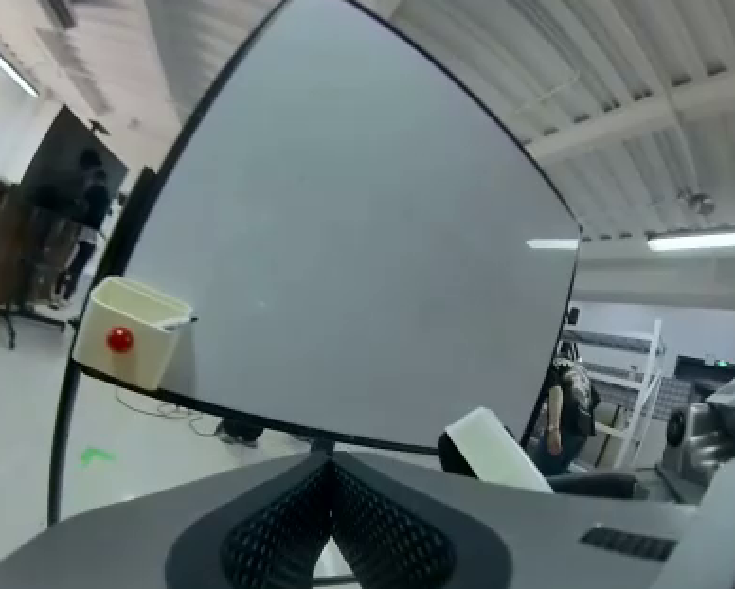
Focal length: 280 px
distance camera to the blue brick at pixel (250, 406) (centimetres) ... Can't see any blue brick
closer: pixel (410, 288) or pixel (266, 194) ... pixel (266, 194)
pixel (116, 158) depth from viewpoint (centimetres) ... 196.6
